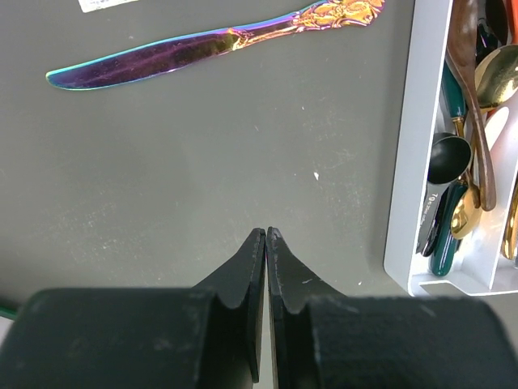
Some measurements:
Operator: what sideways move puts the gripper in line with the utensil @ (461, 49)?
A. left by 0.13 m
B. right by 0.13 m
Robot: B
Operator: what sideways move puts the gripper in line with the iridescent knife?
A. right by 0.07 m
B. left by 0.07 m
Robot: B
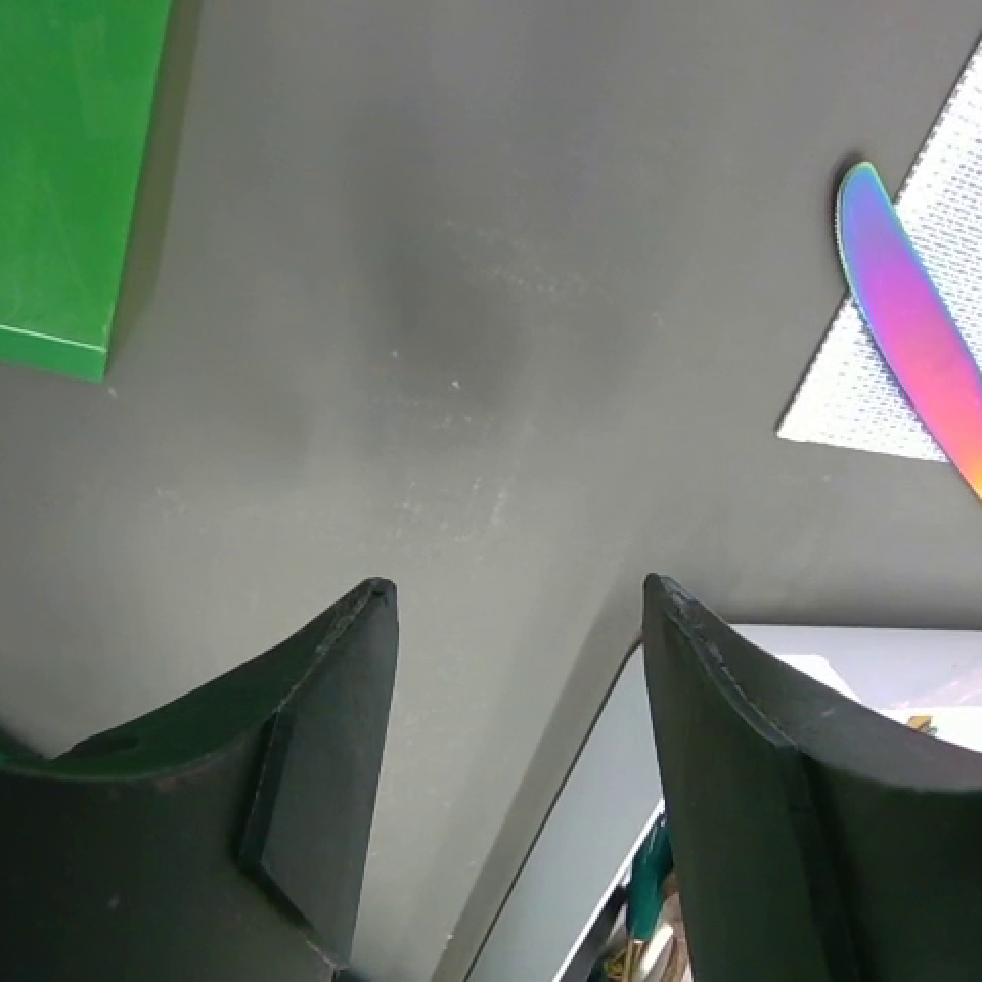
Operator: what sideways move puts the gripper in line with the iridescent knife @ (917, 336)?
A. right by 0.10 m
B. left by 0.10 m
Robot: A
